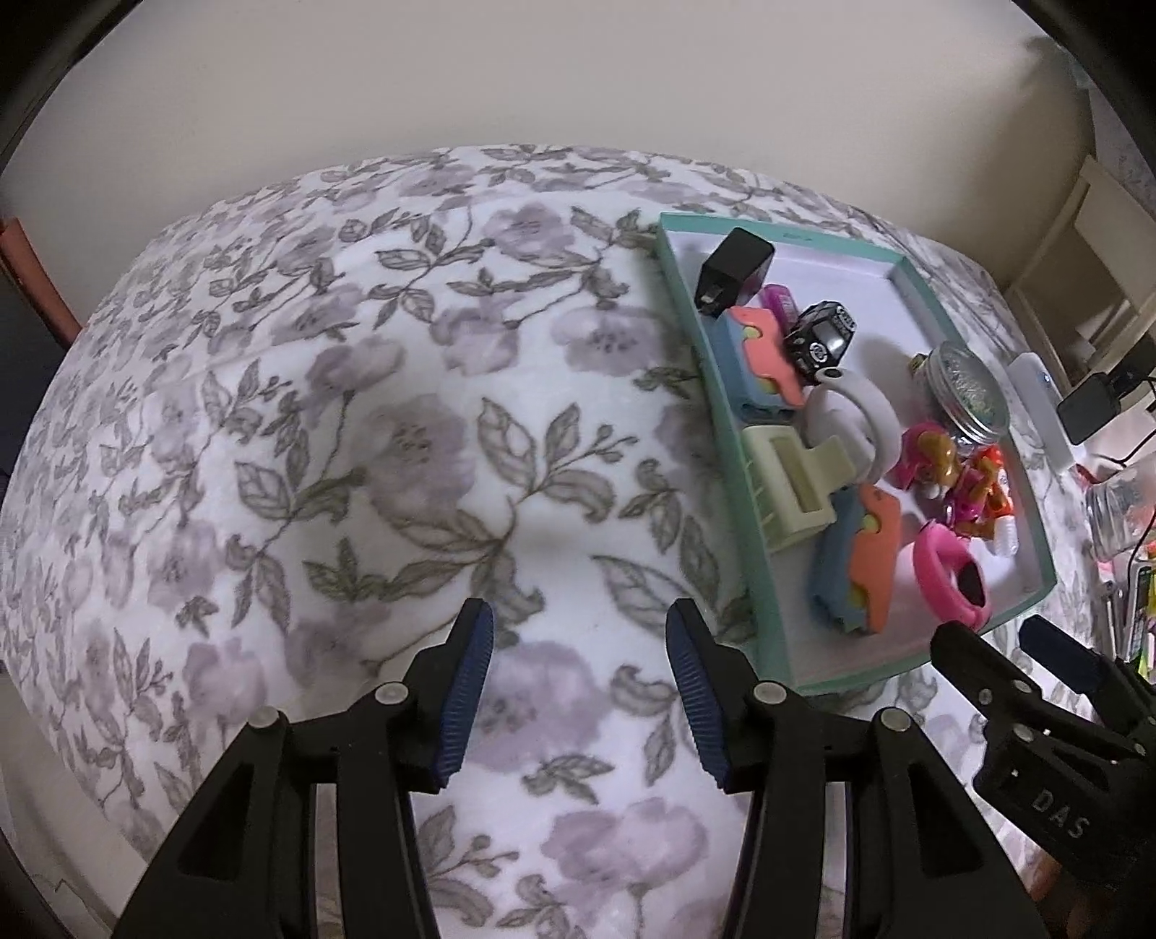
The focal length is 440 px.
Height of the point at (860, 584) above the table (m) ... 0.02
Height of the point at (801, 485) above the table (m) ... 0.03
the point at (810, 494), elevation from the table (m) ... 0.03
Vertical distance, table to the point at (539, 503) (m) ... 0.00
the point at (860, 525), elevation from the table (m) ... 0.02
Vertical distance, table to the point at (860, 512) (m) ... 0.02
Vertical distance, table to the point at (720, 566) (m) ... 0.00
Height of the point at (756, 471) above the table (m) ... 0.03
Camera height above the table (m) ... 0.19
